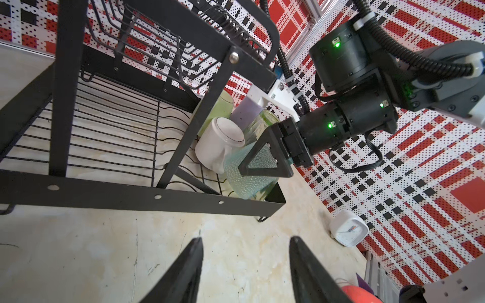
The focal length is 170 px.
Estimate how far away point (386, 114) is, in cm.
20.3
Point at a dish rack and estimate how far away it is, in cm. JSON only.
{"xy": [98, 138], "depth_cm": 27.0}
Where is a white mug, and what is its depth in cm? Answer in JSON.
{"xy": [223, 137], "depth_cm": 32.5}
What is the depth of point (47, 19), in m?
0.338
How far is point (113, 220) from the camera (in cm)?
22.3
